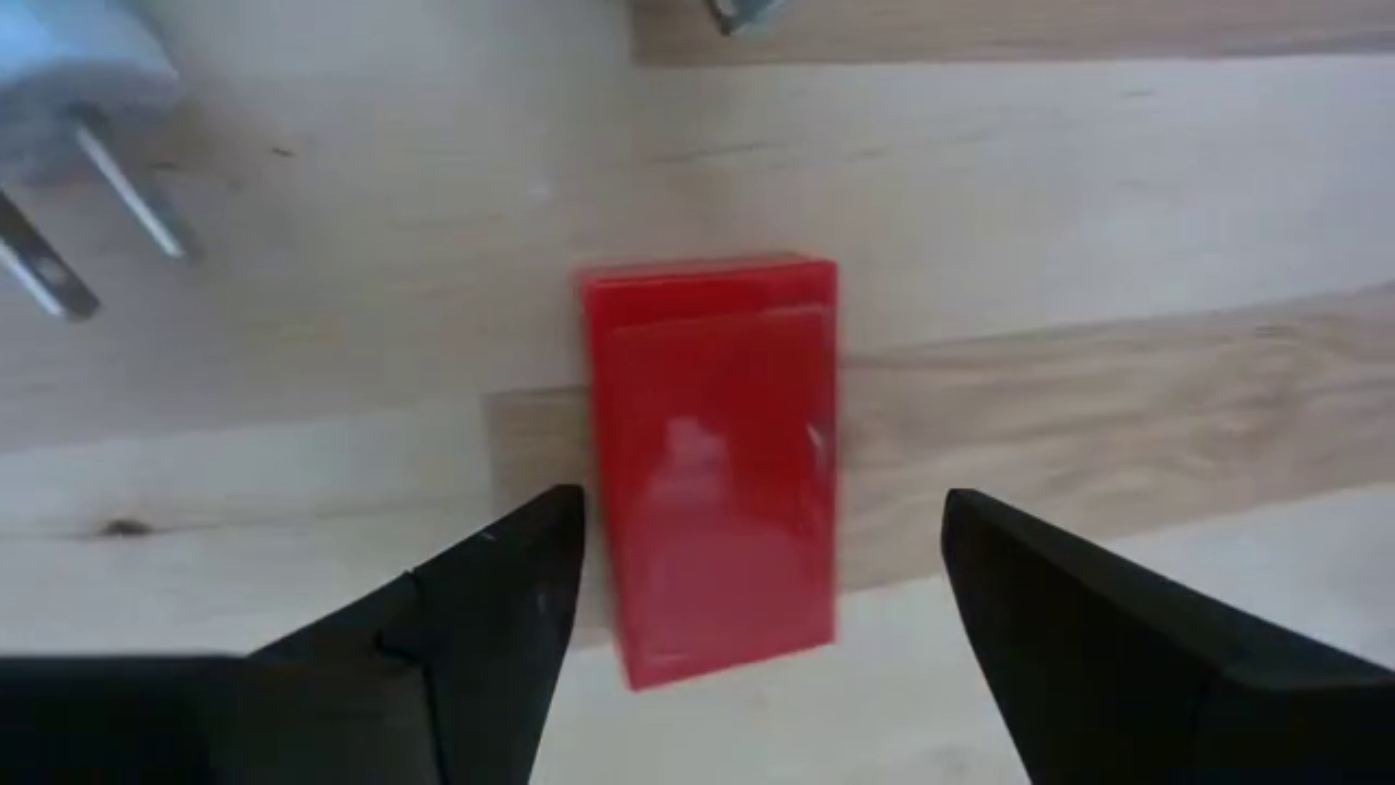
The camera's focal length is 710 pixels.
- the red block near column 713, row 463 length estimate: 6 centimetres.
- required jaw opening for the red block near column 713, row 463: 3 centimetres.
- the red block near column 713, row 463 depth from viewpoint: 9 centimetres.
